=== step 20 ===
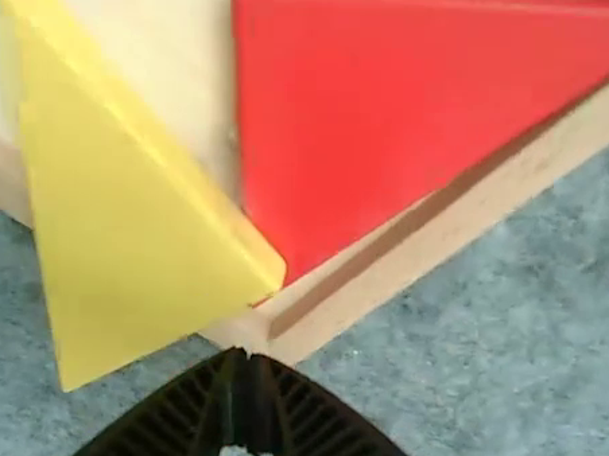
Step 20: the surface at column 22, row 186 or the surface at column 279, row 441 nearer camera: the surface at column 279, row 441
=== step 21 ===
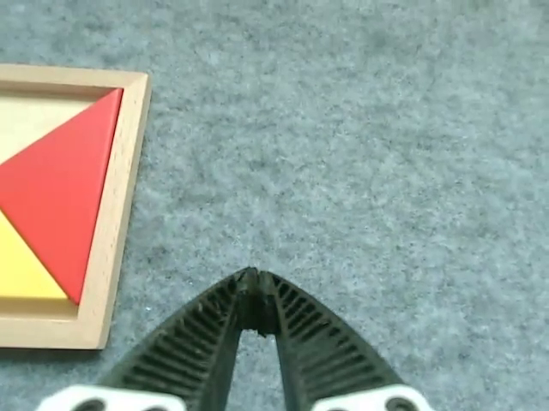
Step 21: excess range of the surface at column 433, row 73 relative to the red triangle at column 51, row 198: 2 in
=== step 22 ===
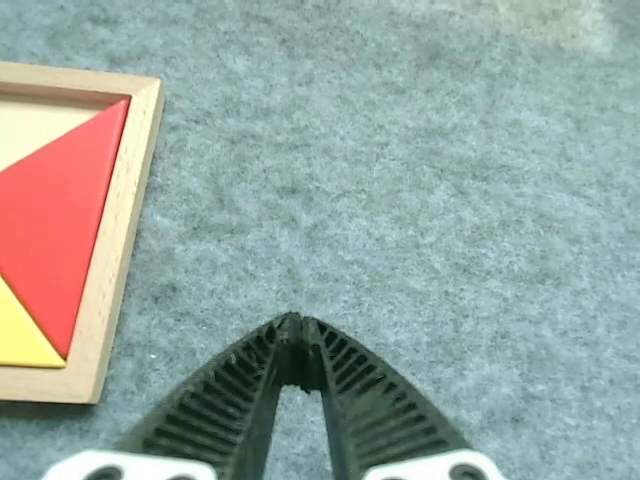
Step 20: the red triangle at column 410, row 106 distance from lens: 4 in
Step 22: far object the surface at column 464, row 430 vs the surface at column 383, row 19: the surface at column 383, row 19
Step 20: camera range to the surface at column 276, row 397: 4 in
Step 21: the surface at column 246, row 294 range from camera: 4 in
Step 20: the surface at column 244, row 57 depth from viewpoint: 4 in
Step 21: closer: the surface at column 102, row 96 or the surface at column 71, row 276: the surface at column 71, row 276
